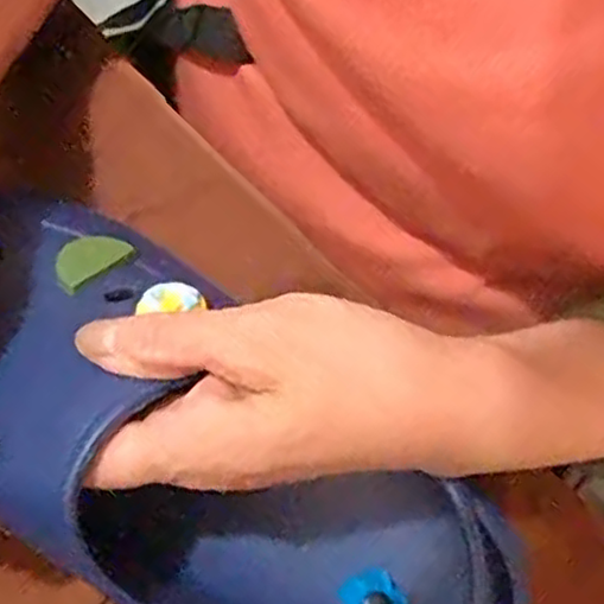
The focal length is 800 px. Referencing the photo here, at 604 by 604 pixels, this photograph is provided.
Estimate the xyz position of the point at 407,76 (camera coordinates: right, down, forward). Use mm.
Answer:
(35, -76, 271)

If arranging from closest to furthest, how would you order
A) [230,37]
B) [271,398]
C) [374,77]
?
1. [271,398]
2. [374,77]
3. [230,37]

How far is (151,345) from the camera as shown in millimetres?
230

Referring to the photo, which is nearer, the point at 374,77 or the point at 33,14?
the point at 374,77

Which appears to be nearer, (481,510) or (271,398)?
(271,398)

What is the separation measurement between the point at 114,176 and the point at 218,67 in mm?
74

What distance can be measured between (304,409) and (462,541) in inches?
4.62

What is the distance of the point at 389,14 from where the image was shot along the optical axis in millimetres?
259

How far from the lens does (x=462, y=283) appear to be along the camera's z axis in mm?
352

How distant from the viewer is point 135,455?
0.740 ft

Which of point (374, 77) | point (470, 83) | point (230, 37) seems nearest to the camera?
point (470, 83)

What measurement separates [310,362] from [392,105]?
117 mm

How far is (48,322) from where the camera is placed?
27.4cm

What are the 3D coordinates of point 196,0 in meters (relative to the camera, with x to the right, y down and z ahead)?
(-0.052, -0.148, 0.399)

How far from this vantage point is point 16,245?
29.7cm

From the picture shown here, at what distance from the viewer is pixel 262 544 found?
0.302 meters

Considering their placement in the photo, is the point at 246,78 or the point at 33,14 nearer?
the point at 33,14

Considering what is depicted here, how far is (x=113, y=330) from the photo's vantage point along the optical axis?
0.242m

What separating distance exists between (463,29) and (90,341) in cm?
14.7

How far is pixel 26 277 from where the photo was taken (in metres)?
0.287

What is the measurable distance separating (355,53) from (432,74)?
0.111 ft

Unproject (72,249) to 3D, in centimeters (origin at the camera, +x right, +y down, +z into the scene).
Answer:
(-8.3, -1.9, 28.9)

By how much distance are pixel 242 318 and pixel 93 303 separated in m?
0.080
